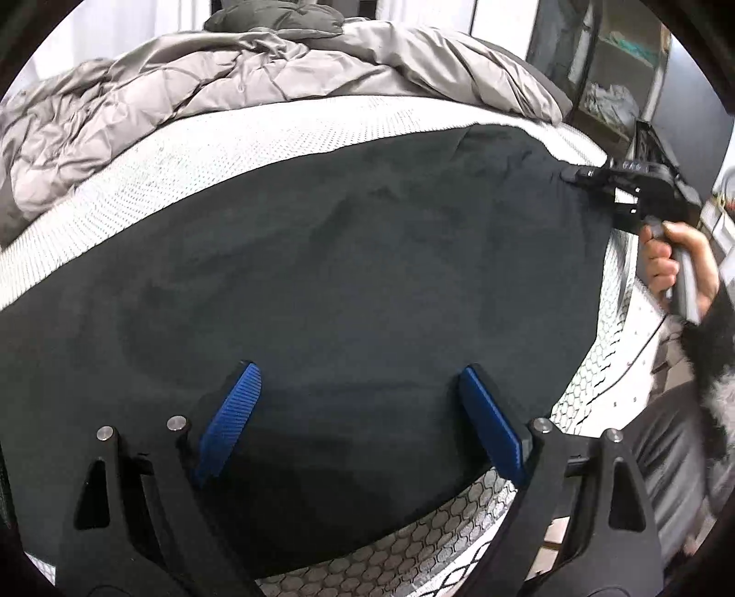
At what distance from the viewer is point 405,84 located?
1.854ft

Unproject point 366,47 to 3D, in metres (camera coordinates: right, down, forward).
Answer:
(0.015, -0.627, 0.527)

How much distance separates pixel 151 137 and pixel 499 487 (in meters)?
0.69

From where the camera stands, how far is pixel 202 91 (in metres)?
0.42

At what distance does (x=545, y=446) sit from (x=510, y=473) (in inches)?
0.51

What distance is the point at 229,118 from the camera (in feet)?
1.42

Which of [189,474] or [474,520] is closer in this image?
[189,474]

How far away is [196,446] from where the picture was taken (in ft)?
0.21

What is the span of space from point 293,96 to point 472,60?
1.493 ft

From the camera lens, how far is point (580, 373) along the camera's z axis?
0.503ft

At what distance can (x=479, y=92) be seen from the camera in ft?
1.77

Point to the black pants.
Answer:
(349, 257)

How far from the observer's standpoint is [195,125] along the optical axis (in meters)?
0.41

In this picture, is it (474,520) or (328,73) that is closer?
(474,520)

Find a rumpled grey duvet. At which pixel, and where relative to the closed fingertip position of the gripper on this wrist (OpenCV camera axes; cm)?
[193,87], offset (-34.9, -46.6, 27.2)

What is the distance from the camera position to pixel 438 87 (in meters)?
0.55

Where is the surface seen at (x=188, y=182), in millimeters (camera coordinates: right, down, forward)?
(-207, -134, 278)

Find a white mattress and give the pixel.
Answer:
(193, 152)

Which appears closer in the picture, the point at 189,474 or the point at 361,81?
the point at 189,474

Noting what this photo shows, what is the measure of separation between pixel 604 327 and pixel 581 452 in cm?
19.2
